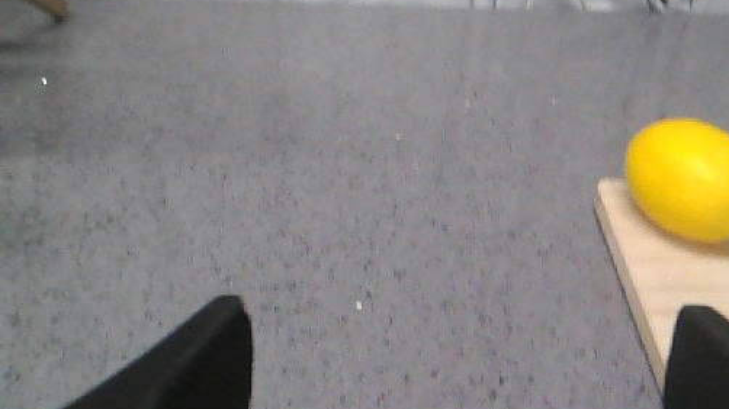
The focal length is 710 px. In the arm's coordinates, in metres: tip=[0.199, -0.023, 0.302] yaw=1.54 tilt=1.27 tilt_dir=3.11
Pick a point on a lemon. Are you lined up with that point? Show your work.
Lemon: at (699, 182)
Spot straight below the gripper: below the image
Gap right in the image ≈ 0.131 m
Gap up in the image ≈ 0.221 m
Image right, in the arm's axes = (cos(yaw), sin(yaw)) = (cos(1.54), sin(1.54)) = (0.031, 1.000)
Image up, in the arm's axes = (-sin(yaw), cos(yaw)) = (-1.000, 0.031)
Move = gap right · image right + gap up · image up = 0.131 · (0.031, 1.000) + 0.221 · (-1.000, 0.031) = (-0.217, 0.138) m
Target = tip + move = (0.199, -0.023) + (-0.217, 0.138) = (-0.018, 0.115) m
Distance to move = √((-0.217)² + 0.138²) = 0.257 m
Lined up (within 0.02 m)? 0.257 ≥ 0.02, so no
